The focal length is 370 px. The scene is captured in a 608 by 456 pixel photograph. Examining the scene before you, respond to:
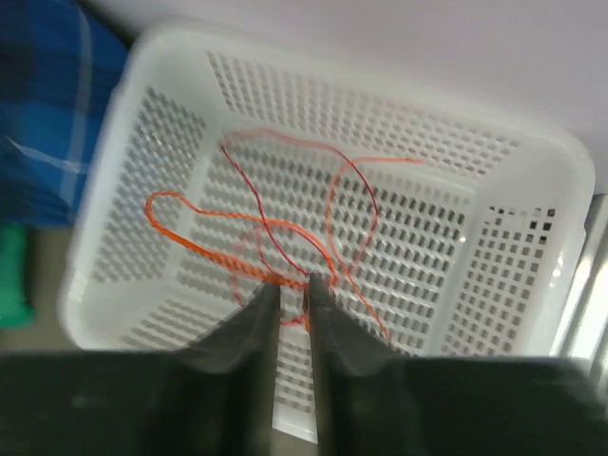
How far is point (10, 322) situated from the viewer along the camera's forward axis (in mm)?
388

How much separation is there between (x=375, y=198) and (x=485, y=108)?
0.131 metres

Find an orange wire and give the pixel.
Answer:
(200,246)

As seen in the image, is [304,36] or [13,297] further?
[13,297]

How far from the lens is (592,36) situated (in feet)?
0.561

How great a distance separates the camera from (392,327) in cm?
36.1

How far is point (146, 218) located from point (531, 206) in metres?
0.321

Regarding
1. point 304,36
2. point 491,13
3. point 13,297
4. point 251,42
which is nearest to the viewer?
point 491,13

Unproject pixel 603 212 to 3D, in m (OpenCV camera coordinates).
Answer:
(0.282, -0.018, 0.346)

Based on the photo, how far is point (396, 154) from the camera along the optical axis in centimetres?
34.3

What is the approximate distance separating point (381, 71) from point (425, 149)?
3.47 inches

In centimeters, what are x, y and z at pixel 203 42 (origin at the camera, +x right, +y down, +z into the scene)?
(-7.6, -14.3, 28.0)

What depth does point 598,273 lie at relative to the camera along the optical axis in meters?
0.347

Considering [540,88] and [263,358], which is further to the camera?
[540,88]

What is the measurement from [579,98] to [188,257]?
1.125ft

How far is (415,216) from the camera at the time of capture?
14.13 inches

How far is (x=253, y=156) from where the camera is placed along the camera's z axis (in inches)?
14.75

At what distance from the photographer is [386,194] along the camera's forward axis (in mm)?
364
